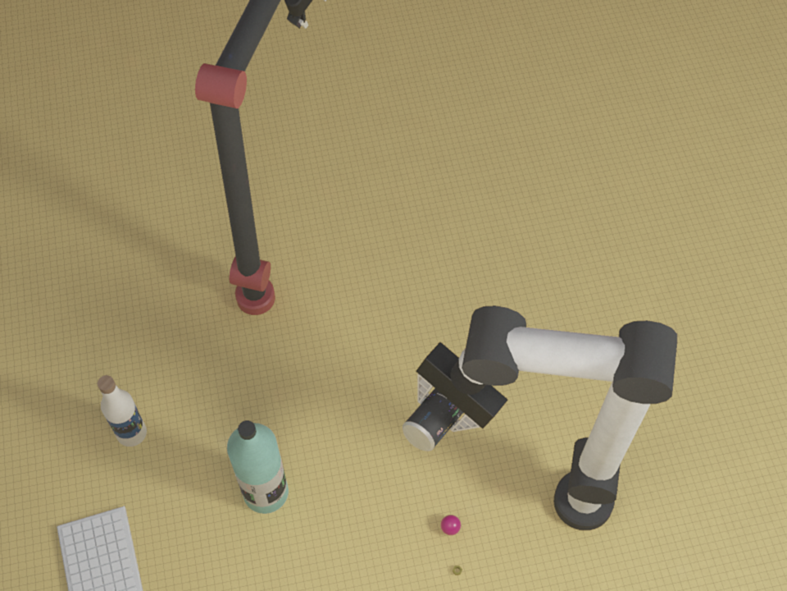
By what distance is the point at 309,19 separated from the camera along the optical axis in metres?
2.869

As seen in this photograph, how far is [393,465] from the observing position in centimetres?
230.2

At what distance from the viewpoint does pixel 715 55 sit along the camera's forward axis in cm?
280.0

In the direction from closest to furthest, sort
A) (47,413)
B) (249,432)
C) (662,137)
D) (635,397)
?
(635,397) < (249,432) < (47,413) < (662,137)

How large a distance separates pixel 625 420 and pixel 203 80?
866mm

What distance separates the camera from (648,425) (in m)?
2.337

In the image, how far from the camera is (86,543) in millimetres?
2213

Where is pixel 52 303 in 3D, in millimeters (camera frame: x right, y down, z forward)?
(-719, 16, 2488)

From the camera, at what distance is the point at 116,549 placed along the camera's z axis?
2207 mm

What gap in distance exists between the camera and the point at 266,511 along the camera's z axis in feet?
7.373

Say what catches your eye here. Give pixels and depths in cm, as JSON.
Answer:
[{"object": "can", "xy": [430, 421], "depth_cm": 199.0}, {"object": "bottle", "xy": [257, 467], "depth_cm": 205.3}]

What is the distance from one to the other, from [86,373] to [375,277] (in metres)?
0.627

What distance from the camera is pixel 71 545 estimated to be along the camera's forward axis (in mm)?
2212

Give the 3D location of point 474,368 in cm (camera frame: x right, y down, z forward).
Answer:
(12.2, 11.1, 178.7)

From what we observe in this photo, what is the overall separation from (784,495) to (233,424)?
42.51 inches

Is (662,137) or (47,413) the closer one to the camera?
(47,413)

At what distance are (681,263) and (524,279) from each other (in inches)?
13.36

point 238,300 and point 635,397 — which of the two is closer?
point 635,397
